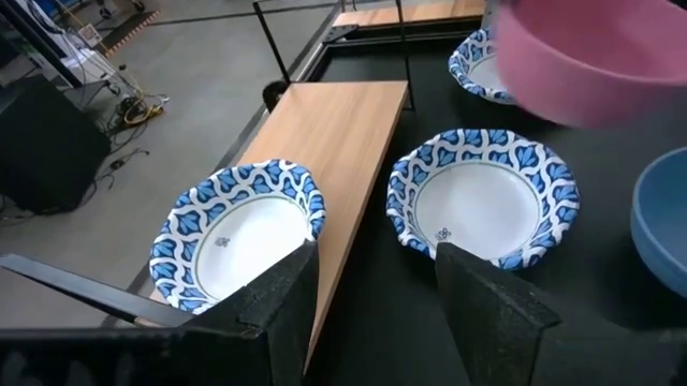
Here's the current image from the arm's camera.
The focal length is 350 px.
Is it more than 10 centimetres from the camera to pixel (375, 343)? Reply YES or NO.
YES
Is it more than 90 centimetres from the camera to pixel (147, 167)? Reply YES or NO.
YES
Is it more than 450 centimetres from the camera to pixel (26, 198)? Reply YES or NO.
NO
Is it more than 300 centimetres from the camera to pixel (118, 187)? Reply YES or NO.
NO
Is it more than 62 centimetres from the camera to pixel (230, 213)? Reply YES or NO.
NO
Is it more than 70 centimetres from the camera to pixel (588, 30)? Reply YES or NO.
NO
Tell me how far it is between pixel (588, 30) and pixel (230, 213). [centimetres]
38
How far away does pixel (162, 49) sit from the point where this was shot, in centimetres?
329
